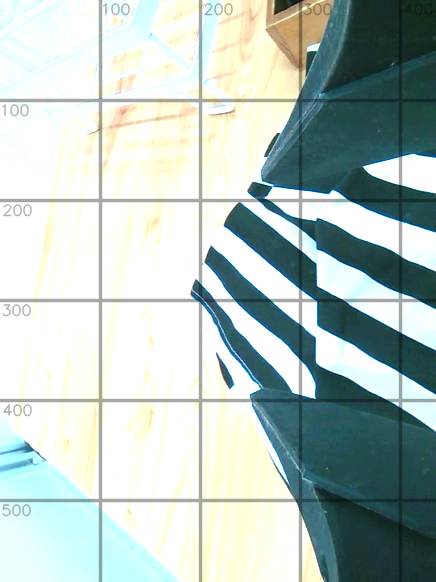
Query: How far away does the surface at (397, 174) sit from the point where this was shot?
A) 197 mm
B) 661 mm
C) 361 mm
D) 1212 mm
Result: A) 197 mm
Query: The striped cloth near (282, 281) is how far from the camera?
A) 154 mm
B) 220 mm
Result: B) 220 mm
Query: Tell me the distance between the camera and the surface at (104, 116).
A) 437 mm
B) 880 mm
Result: A) 437 mm
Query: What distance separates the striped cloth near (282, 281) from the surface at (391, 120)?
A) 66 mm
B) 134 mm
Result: B) 134 mm
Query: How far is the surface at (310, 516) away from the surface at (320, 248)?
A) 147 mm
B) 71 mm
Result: A) 147 mm
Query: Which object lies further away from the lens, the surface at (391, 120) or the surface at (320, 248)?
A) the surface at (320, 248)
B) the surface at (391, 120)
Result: A) the surface at (320, 248)
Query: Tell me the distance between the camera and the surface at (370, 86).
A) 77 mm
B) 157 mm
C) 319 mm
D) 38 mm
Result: A) 77 mm
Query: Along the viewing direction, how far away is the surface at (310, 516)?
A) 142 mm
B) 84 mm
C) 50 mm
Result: B) 84 mm
